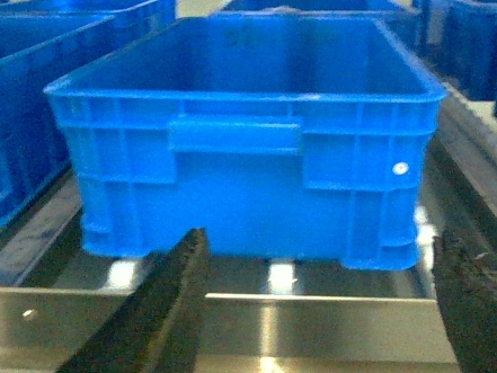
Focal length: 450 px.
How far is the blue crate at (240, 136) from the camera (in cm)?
36.1
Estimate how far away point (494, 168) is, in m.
0.565
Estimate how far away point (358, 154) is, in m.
0.352
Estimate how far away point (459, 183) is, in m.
0.560
